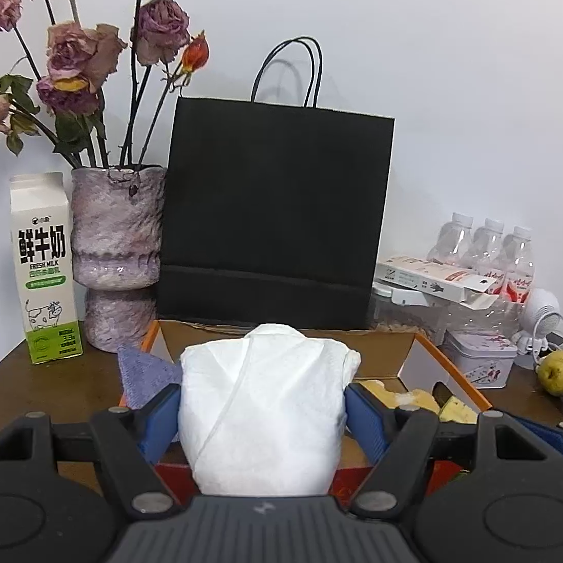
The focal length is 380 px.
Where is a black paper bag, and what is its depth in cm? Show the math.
Position in the image: (275, 212)
Endpoints: (164, 203), (381, 228)
Size in pixels = sqrt((381 - 164)^2 + (228 - 203)^2) = 218 px
Actual size ≈ 24.9 cm
Depth = focal length * actual size / size in pixels = 380 * 24.9 / 218 = 43.4 cm
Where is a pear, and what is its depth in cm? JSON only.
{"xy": [559, 371], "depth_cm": 42.1}
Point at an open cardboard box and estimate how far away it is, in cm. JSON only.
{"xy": [391, 353], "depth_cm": 46.7}
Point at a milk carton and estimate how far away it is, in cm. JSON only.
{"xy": [45, 269], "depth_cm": 39.6}
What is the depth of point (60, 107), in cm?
30.7
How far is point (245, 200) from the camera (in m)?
0.419
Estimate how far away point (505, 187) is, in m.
0.505
